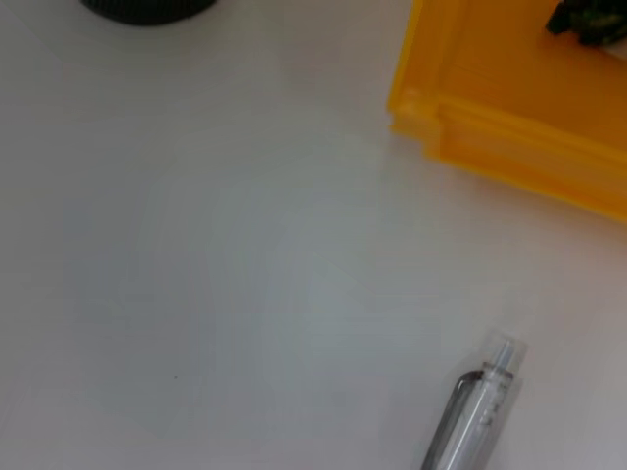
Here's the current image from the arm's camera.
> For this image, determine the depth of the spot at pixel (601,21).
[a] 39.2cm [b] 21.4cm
[b]
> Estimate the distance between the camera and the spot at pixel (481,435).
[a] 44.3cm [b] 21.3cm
[b]
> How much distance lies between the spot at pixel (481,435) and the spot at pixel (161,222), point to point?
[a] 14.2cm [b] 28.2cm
[a]
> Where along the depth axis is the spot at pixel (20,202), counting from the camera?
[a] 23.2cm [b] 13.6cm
[a]
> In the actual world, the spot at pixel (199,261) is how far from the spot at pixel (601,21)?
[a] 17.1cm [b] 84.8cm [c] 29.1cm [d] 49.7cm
[a]
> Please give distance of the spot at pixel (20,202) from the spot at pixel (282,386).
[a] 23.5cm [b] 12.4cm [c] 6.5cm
[b]
